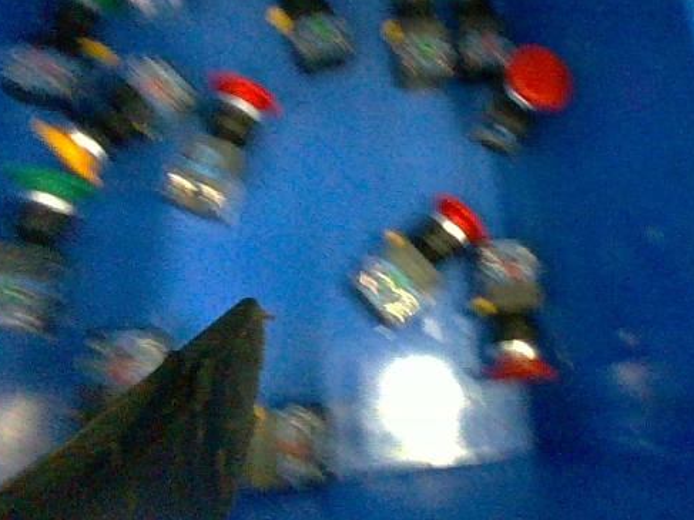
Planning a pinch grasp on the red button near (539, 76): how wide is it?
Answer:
0.042 metres
